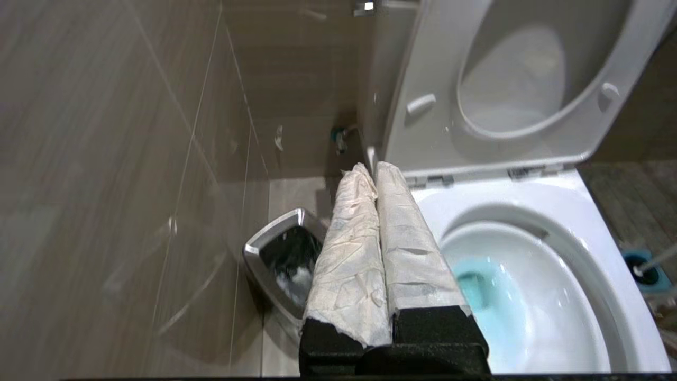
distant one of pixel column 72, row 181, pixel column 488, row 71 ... pixel column 488, row 71
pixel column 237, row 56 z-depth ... 77.0 centimetres
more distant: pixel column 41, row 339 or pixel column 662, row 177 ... pixel column 662, row 177
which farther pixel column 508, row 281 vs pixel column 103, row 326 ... pixel column 508, row 281
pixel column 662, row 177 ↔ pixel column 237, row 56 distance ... 145.1 centimetres
